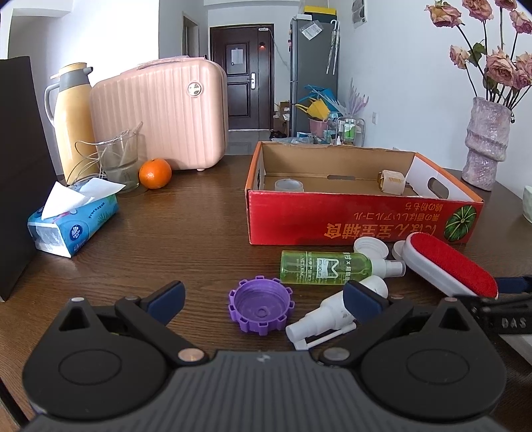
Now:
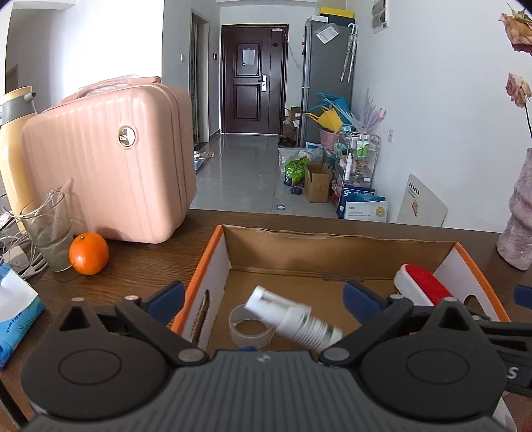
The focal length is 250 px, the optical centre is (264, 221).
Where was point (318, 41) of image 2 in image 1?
[303, 37]
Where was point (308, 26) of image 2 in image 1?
[293, 24]
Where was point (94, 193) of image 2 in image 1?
[160, 132]
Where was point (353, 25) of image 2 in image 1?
[335, 21]
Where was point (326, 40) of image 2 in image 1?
[311, 36]
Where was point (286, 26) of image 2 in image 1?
[271, 25]
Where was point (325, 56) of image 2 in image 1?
[311, 51]
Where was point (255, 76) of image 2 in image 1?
[244, 75]
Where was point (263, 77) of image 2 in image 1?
[252, 75]
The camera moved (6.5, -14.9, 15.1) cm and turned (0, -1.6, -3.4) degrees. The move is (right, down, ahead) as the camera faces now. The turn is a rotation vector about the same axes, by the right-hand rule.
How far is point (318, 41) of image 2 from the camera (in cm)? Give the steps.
Match in image 1: (303, 37)
Lens distortion: too large to triangulate
Depth by eye ≈ 214.6 cm
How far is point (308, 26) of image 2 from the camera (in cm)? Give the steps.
Match in image 1: (293, 24)
Lens distortion: too large to triangulate
Depth by eye ≈ 206.2 cm
